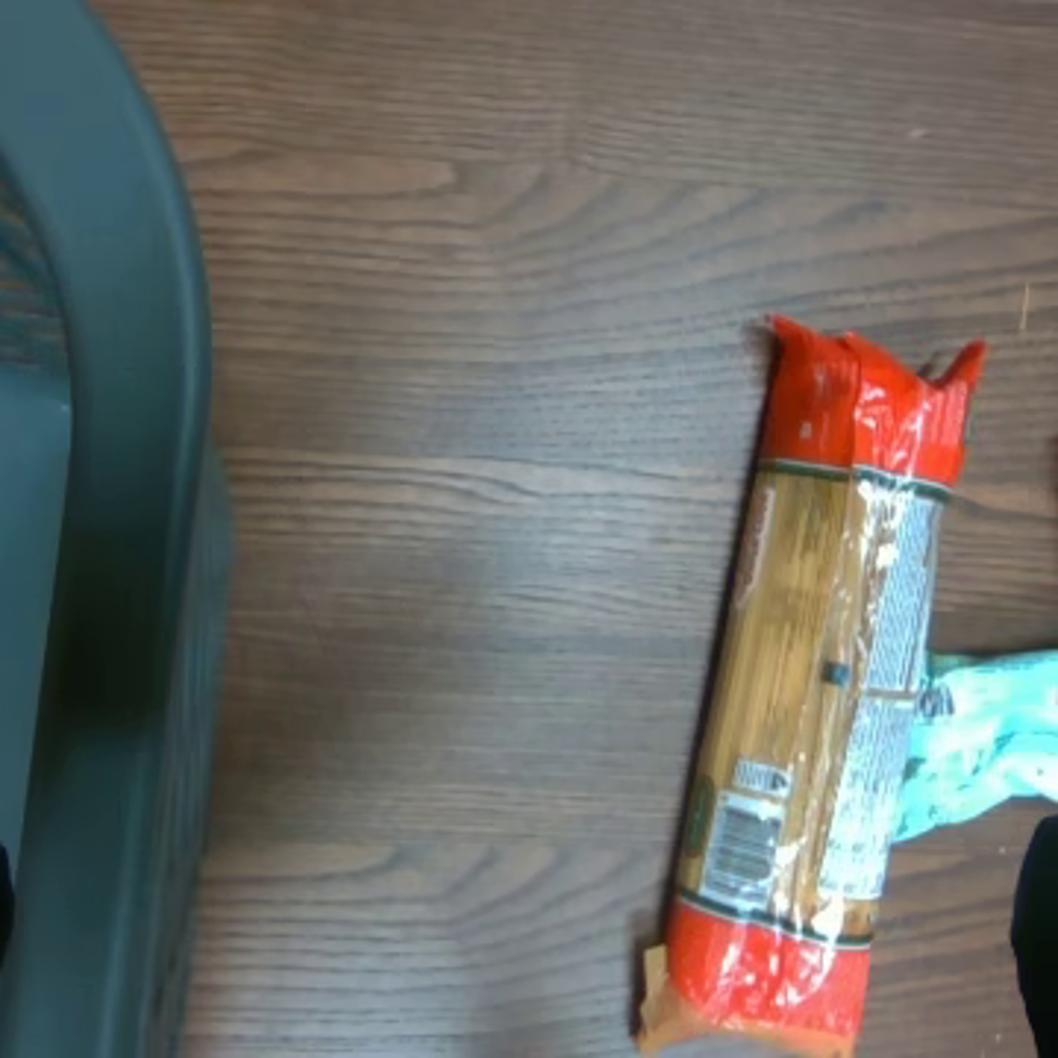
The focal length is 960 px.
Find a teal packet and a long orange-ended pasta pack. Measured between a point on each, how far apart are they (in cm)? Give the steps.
Teal packet: at (1044, 724), depth: about 38.8 cm
Long orange-ended pasta pack: at (759, 968), depth: about 37.6 cm
Gap in the image plane: about 15.3 cm
Depth gap = 38.8 - 37.6 = 1.2 cm
Total distance = sqrt(gap in the image plane^2 + depth gap^2) = sqrt(15.3^2 + 1.2^2) = 15.3 cm
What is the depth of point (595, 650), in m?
0.403
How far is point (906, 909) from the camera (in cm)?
41.7
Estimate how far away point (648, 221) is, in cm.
40.2
